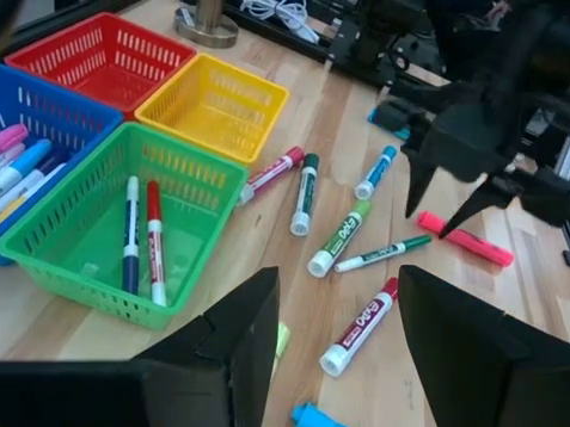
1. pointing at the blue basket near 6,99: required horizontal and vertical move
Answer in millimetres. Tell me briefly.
That's 268 mm left and 39 mm up.
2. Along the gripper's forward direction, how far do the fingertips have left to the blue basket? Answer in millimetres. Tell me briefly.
245 mm more.
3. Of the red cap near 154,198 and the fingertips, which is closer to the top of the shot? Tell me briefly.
The red cap near 154,198 is nearer the top of the shot than the fingertips.
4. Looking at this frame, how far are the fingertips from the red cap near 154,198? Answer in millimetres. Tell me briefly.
Approximately 273 mm.
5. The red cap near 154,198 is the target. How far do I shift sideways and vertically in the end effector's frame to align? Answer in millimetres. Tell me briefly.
You'd move 145 mm left and 44 mm down.
